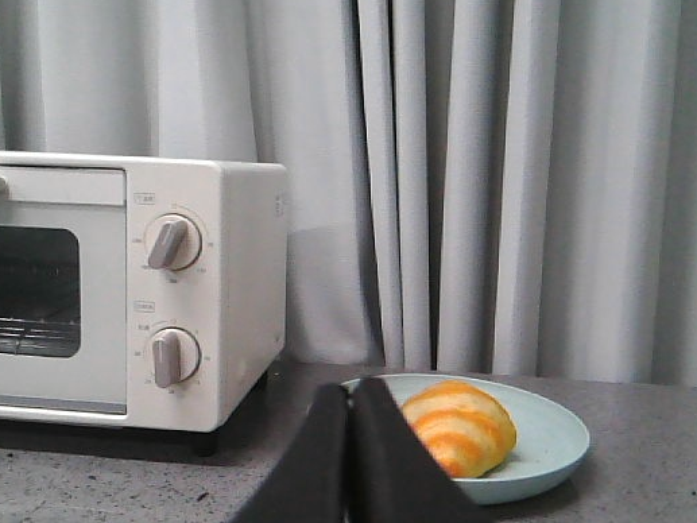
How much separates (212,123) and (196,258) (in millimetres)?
296

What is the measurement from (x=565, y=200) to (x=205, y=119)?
390 millimetres

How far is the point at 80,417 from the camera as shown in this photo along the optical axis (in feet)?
1.484

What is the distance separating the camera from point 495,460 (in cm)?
44.6

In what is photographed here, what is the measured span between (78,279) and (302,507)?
16.91 inches

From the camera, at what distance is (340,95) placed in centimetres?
71.3

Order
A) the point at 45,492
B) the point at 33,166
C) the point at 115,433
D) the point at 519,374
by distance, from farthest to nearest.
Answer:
the point at 519,374, the point at 115,433, the point at 33,166, the point at 45,492

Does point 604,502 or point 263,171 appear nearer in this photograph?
point 604,502

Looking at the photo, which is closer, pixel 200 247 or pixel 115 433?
pixel 200 247

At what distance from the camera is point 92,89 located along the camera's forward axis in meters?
0.716

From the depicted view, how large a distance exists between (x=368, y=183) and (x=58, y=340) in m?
0.371

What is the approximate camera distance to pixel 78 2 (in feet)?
2.296

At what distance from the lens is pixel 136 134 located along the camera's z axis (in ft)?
2.437

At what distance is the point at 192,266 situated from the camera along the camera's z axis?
0.435 meters

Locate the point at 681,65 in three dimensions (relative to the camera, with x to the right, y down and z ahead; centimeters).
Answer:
(34.0, -20.0, 67.3)

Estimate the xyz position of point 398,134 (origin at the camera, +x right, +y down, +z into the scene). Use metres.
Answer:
(0.053, -0.136, 0.700)

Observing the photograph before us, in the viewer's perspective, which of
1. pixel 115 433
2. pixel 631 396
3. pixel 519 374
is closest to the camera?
pixel 115 433

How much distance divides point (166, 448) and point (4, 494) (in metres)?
0.107

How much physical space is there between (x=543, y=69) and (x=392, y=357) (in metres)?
0.338

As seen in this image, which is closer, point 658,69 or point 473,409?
point 473,409

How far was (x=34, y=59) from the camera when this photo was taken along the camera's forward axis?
72.7cm

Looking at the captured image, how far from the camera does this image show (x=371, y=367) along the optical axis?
710 mm

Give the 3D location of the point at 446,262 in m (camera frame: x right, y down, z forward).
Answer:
(0.106, 0.001, 0.710)
